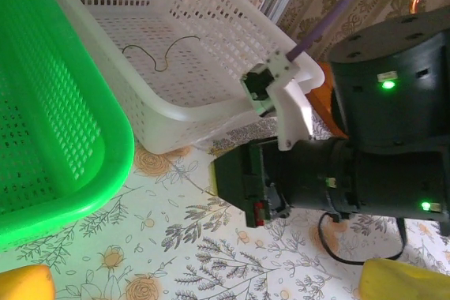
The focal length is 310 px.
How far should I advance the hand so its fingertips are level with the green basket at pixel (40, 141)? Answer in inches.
8.2 in
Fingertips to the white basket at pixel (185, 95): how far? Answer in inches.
13.9 in
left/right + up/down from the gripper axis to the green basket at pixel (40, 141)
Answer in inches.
Left: 6.2 in and down: 1.5 in
